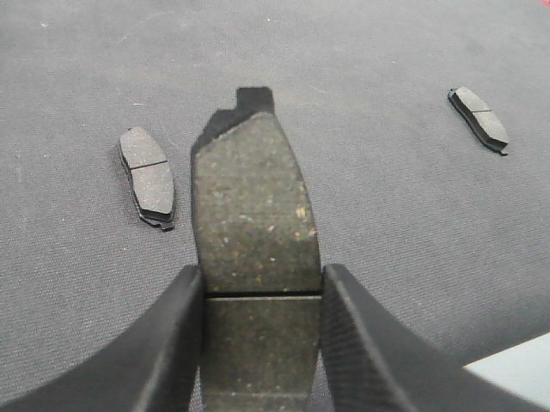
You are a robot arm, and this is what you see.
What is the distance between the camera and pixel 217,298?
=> approximately 11.0 cm
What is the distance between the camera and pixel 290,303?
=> approximately 11.0 cm
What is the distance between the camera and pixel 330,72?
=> approximately 52.6 cm
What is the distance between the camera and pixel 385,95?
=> approximately 51.5 cm
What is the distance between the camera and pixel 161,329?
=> approximately 8.2 cm
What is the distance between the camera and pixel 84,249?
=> approximately 31.7 cm
